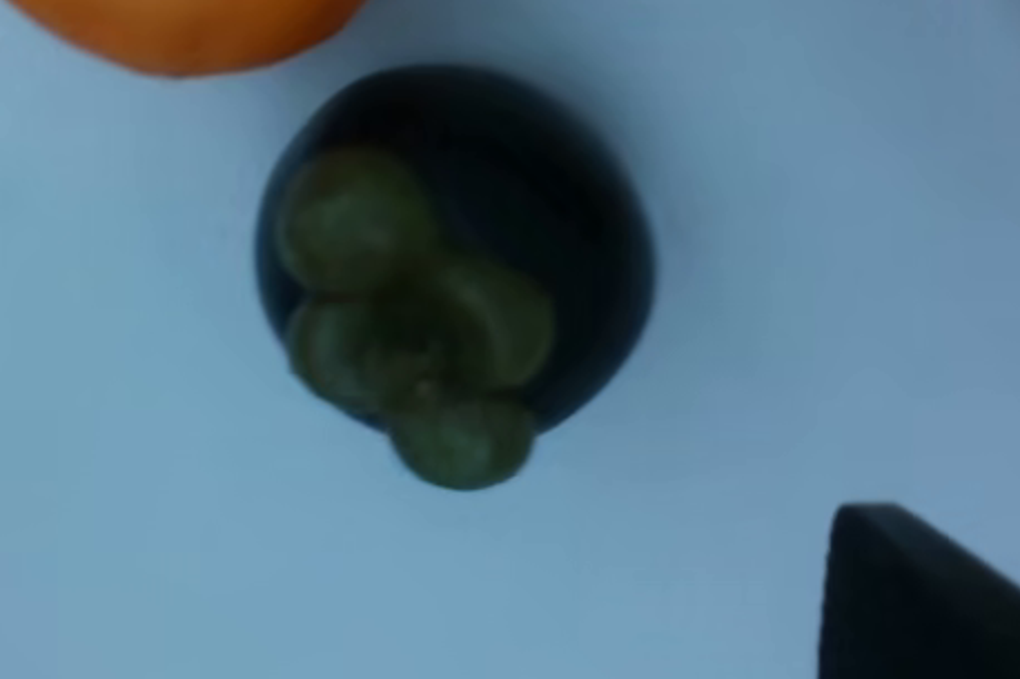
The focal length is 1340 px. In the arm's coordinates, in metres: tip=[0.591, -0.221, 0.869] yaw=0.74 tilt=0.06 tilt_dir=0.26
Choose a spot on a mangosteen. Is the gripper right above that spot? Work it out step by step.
Mangosteen: pixel (455, 266)
Where the gripper would land: (340, 237)
Offset right in the picture ≈ 0.015 m
Offset up in the picture ≈ -0.003 m
Picture right, in the arm's axes = (cos(yaw), sin(yaw)) = (cos(0.74), sin(0.74)) = (0.738, 0.674)
Picture up, in the arm's axes = (-sin(yaw), cos(yaw)) = (-0.674, 0.738)
Move = offset right * picture right + offset up * picture up = 0.015 * (0.738, 0.674) + (-0.003) * (-0.674, 0.738) = (0.013, 0.008) m
Goal = tip + move = (0.591, -0.221) + (0.013, 0.008) = (0.604, -0.213) m
Distance to move = sqrt(0.013^2 + 0.008^2) = 0.015 m
Lined up (within 0.02 m)? 0.015 < 0.02, so yes
